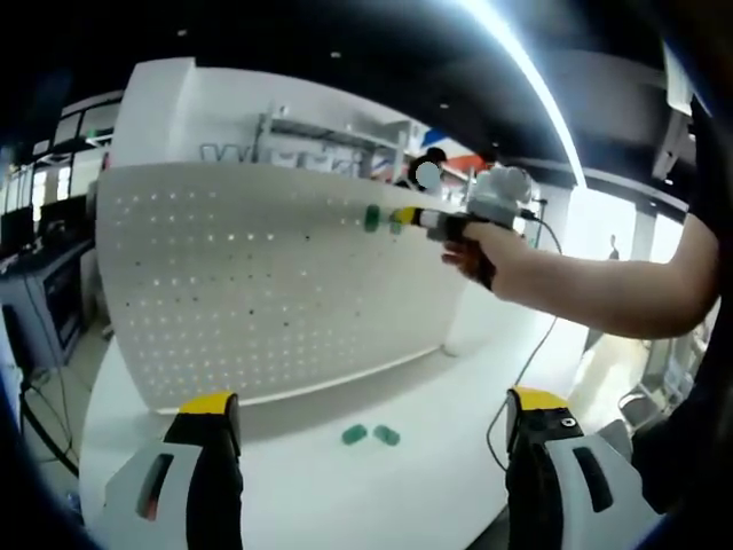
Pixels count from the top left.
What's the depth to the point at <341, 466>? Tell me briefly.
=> 0.272 m.
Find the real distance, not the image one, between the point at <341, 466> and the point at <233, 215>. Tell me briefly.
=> About 0.364 m, straight-line.
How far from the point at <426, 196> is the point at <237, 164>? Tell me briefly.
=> They're about 0.318 m apart.
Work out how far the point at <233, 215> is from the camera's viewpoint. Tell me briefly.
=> I'd say 0.249 m.
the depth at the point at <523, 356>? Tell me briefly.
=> Somewhere near 0.610 m.
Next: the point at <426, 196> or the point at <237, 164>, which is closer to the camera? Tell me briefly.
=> The point at <237, 164> sits closer.
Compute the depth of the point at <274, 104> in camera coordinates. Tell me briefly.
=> Estimated at 1.648 m.
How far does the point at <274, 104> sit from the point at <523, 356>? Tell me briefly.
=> ~2.470 m
